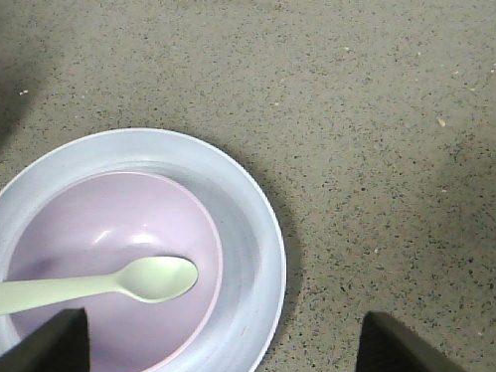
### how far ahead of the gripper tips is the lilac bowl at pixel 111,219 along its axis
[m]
0.228 meters

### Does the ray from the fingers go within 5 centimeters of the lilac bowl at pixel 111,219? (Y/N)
N

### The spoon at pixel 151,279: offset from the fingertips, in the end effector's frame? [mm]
left: 50 millimeters / down: 86 millimeters / forward: 195 millimeters

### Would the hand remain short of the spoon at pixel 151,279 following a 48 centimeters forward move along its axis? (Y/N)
N

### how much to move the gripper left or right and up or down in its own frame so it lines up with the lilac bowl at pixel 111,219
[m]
left: 0.081 meters / down: 0.055 meters

